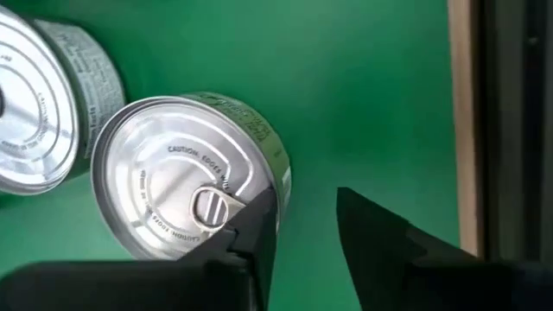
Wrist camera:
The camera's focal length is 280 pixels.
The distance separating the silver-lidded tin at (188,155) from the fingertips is 4.8 centimetres.
